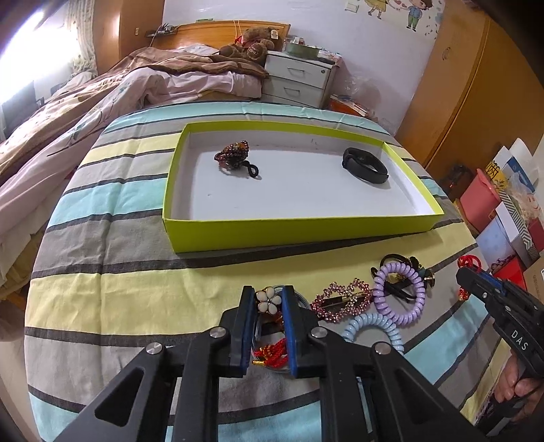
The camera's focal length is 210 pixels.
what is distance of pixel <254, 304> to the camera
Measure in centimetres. about 10.4 cm
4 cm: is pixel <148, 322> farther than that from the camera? yes
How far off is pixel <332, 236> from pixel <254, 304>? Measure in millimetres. about 87 mm
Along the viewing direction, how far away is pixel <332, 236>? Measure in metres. about 0.159 m
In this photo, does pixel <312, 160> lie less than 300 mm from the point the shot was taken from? yes
